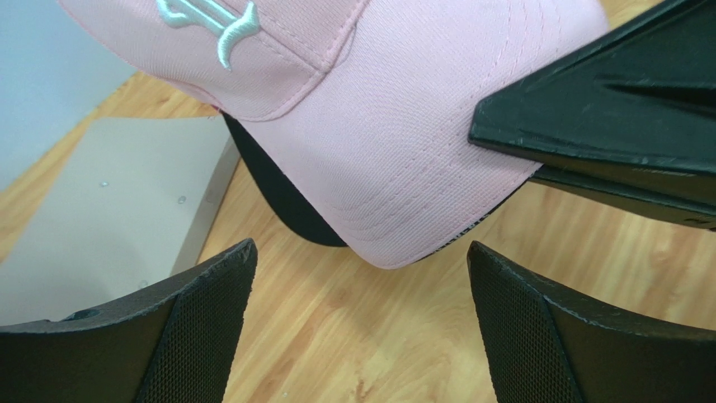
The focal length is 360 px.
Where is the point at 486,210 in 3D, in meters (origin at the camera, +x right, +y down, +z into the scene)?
(0.039, 0.002, 0.113)

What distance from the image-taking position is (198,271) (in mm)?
107

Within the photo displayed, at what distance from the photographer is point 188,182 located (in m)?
0.37

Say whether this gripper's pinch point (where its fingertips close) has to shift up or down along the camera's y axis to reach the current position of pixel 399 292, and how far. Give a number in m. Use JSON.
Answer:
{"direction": "down", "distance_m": 0.053}

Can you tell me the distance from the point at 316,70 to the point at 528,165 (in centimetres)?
7.8

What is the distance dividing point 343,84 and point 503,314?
9.3 centimetres

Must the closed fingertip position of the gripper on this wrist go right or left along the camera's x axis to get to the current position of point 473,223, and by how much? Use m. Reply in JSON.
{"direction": "right", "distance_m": 0.036}

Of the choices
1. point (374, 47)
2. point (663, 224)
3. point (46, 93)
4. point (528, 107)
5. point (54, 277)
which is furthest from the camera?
point (46, 93)

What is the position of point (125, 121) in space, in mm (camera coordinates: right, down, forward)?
(-302, -107, 457)

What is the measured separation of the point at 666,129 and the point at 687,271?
0.803 ft

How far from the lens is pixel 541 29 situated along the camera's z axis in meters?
0.11

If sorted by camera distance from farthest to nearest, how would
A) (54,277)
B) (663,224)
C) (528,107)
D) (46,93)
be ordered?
1. (46,93)
2. (54,277)
3. (663,224)
4. (528,107)

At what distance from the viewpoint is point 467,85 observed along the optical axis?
0.366 feet

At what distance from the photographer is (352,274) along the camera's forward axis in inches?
12.35

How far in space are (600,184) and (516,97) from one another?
0.04 meters

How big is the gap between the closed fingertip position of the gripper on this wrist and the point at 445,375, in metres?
0.17

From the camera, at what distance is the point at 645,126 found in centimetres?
9.5

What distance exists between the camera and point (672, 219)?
11.5 centimetres

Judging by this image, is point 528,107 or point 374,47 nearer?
point 528,107

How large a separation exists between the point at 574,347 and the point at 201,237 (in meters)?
0.34

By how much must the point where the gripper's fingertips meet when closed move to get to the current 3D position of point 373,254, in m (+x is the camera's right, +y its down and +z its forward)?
(0.005, 0.002, 0.000)

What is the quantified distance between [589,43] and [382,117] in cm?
6.3

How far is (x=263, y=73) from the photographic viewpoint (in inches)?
5.27

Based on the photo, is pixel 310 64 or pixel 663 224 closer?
pixel 310 64

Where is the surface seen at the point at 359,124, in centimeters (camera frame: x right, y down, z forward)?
(-0.1, -2.8, 12.8)

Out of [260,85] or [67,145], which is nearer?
[260,85]

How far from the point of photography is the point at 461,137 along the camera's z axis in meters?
0.11
